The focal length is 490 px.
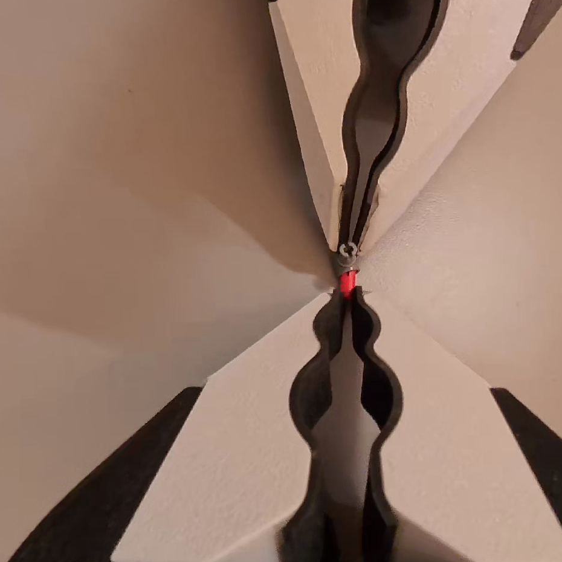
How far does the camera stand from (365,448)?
0.140 m

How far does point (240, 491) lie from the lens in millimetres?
72

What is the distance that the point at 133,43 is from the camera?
0.183m

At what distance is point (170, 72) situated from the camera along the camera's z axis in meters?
0.180

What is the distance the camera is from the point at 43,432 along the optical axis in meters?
0.138

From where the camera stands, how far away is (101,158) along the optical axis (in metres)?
0.168

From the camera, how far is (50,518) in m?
0.071

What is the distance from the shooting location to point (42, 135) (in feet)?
0.555

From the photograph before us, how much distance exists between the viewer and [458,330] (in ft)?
0.506

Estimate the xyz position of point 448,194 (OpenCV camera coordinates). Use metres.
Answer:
(0.061, -0.029, 0.171)
